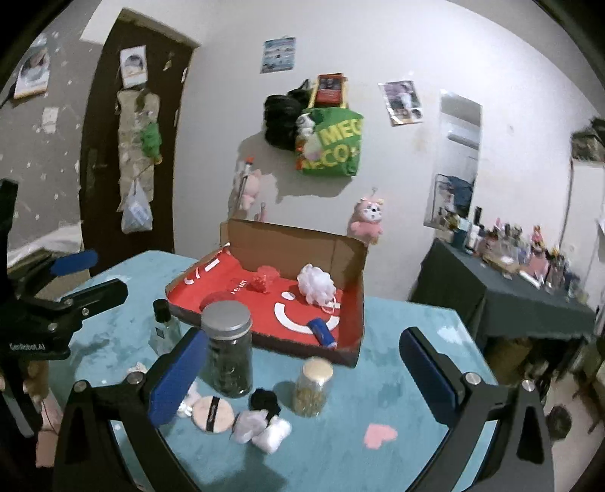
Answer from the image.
Input: which of pixel (x=416, y=170) and pixel (x=293, y=431) does the camera see from farther away
Output: pixel (x=416, y=170)
Input: how far pixel (x=481, y=368) from pixel (x=378, y=440)
I need it in m. Number only.
Output: 0.283
Input: how far away is pixel (x=330, y=172) from the camera in this shot
I need it in m. Number only.
Output: 1.140
Input: What's the range from the camera to pixel (x=378, y=440)? I need it in m. Number only.
Output: 0.221
Input: is pixel (x=481, y=368) nearer to camera compared to pixel (x=463, y=286)
Output: Yes.
Input: Compute the norm of the vector from pixel (x=463, y=286) to pixel (x=416, y=170). I need it in m. Number only.
Output: 0.709
